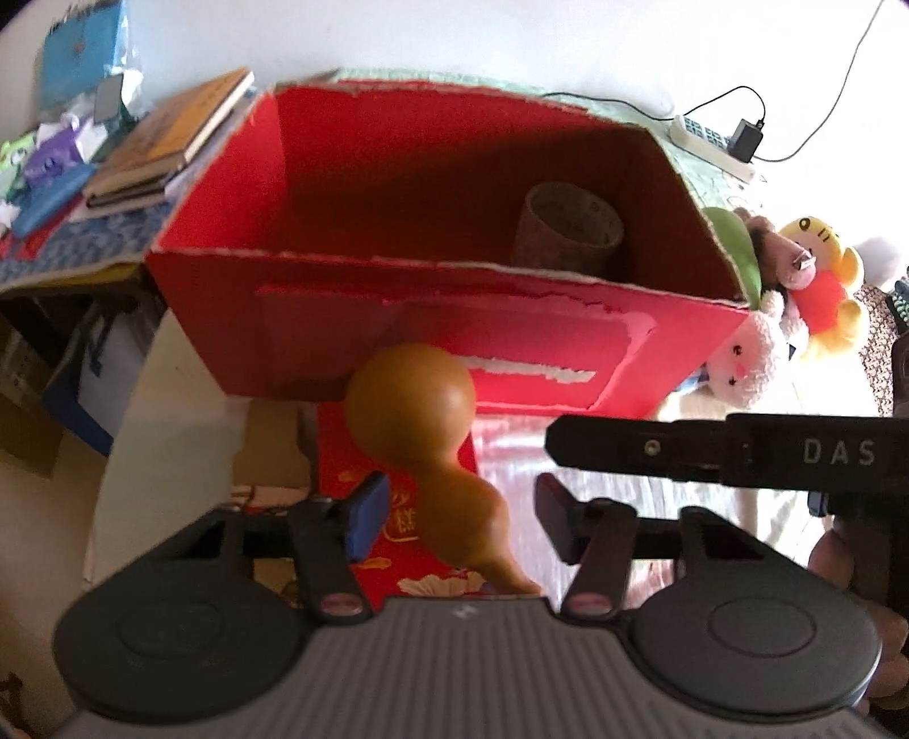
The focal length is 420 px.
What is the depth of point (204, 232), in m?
0.188
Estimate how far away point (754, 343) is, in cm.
25.9
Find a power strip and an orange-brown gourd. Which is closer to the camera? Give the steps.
Power strip: at (710, 142), depth ≈ 52.9 cm
Orange-brown gourd: at (408, 398), depth ≈ 16.5 cm
Compare the depths: 16.5 < 52.9
Closer to the camera: orange-brown gourd
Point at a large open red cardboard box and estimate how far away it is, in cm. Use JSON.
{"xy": [397, 319], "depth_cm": 18.3}
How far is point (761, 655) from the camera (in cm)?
4.0
